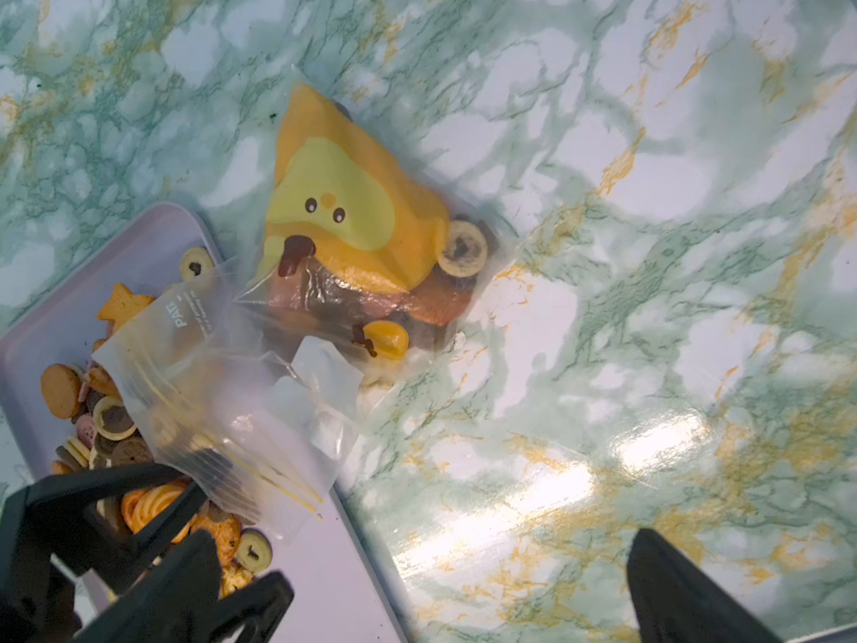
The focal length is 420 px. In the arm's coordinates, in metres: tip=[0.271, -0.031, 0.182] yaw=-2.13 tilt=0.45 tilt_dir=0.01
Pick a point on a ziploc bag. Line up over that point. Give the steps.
Ziploc bag: at (382, 255)
Where the gripper would land: (483, 378)
Error right in the picture ~ -0.051 m
Error up in the picture ~ 0.067 m
Picture right, in the arm's axes = (cos(yaw), sin(yaw)) = (cos(-2.13), sin(-2.13)) = (-0.531, -0.848)
Picture up, in the arm's axes = (-sin(yaw), cos(yaw)) = (0.848, -0.531)
Move = error right * picture right + error up * picture up = -0.051 * (-0.531, -0.848) + 0.067 * (0.848, -0.531) = (0.084, 0.008) m
New position = tip + move = (0.271, -0.031) + (0.084, 0.008) = (0.355, -0.023) m
Length of the move = sqrt(0.084**2 + 0.008**2) = 0.084 m
Lined up already (within 0.02 m)? 0.084 >= 0.02, so no
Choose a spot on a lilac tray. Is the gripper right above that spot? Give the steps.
Lilac tray: at (339, 622)
Where the gripper would land: (483, 378)
Error right in the picture ~ -0.098 m
Error up in the picture ~ -0.173 m
Picture right, in the arm's axes = (cos(yaw), sin(yaw)) = (cos(-2.13), sin(-2.13)) = (-0.531, -0.848)
Picture up, in the arm's axes = (-sin(yaw), cos(yaw)) = (0.848, -0.531)
Move = error right * picture right + error up * picture up = -0.098 * (-0.531, -0.848) + (-0.173) * (0.848, -0.531) = (-0.095, 0.175) m
New position = tip + move = (0.271, -0.031) + (-0.095, 0.175) = (0.176, 0.144) m
Length of the move = sqrt((-0.095)**2 + 0.175**2) = 0.199 m
Lined up (within 0.02 m)? 0.199 >= 0.02, so no
